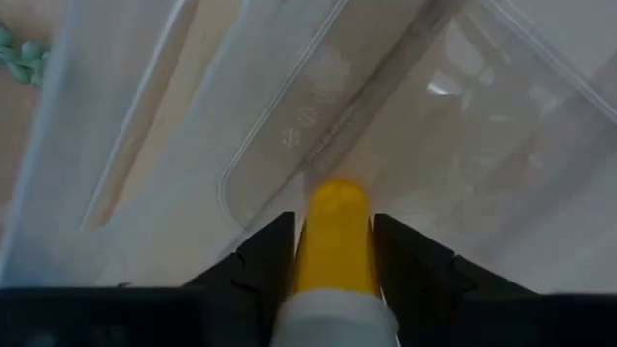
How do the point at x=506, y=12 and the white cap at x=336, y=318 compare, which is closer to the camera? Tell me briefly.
The white cap at x=336, y=318 is closest.
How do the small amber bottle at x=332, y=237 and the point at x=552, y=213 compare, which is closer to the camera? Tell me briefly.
The small amber bottle at x=332, y=237 is closest.
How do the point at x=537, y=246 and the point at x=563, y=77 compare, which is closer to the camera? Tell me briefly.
The point at x=563, y=77 is closest.
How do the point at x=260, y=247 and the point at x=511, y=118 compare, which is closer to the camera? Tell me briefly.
The point at x=260, y=247 is closest.
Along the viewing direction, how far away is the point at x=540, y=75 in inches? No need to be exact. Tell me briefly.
Maybe 4 inches.
